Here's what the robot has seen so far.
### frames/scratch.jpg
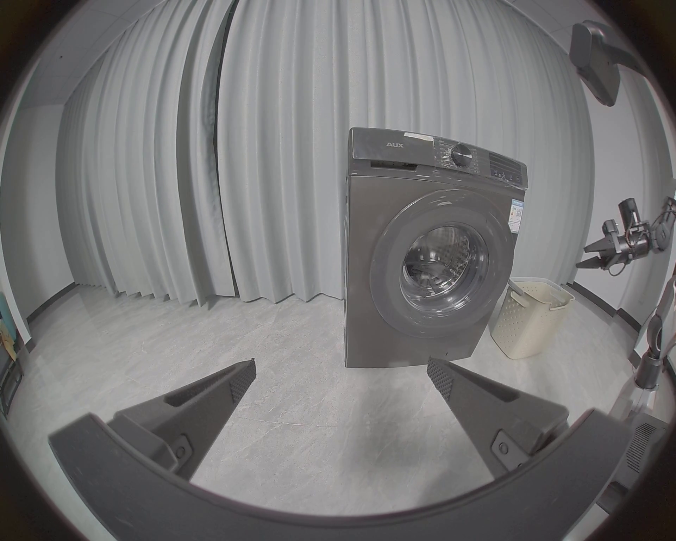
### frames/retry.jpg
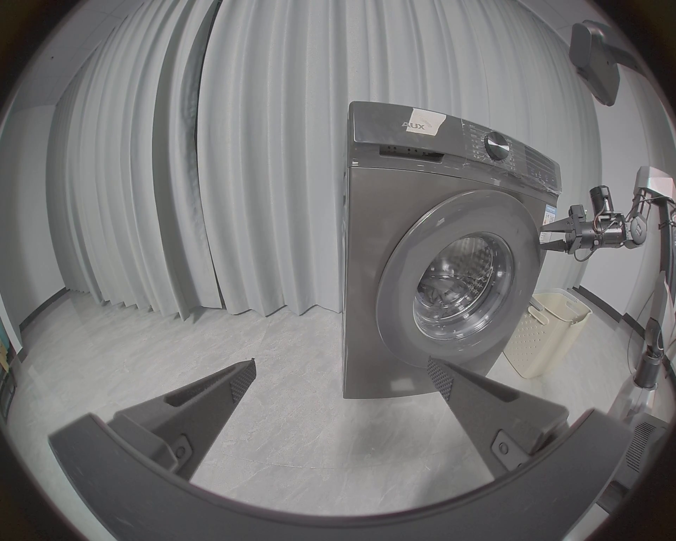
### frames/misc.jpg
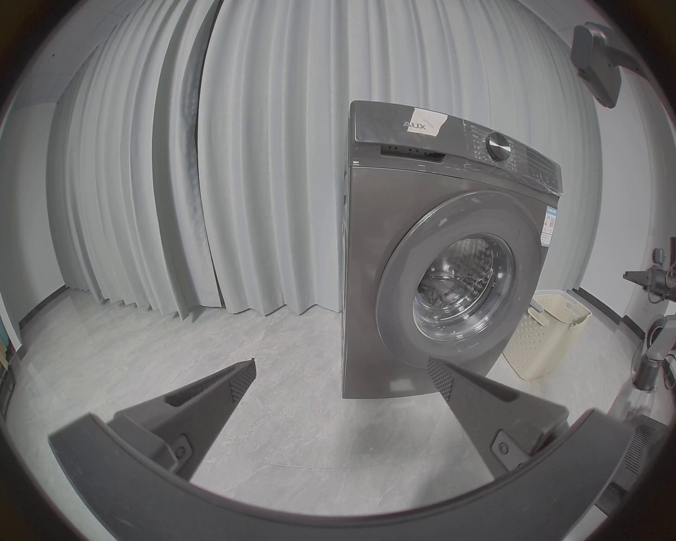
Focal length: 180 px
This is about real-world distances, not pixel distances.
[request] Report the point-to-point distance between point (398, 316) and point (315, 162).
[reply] Around 73.8 centimeters
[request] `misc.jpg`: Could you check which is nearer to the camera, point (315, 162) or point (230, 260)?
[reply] Point (315, 162)
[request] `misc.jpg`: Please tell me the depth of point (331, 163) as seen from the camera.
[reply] Around 73.4 centimeters
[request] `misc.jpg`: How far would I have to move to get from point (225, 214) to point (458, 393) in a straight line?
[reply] Around 103.1 centimeters
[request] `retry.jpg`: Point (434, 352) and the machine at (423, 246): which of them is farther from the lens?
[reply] Point (434, 352)
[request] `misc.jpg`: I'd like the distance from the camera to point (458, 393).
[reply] Around 6.2 centimeters
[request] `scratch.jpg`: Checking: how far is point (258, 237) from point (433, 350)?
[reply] Around 104.8 centimeters
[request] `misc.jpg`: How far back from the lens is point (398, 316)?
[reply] Around 37.3 centimeters
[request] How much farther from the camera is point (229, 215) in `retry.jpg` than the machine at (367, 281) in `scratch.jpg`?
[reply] 29.4 centimeters
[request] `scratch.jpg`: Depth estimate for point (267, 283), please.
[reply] Around 112.3 centimeters
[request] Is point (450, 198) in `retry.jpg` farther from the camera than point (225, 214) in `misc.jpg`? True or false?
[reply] False
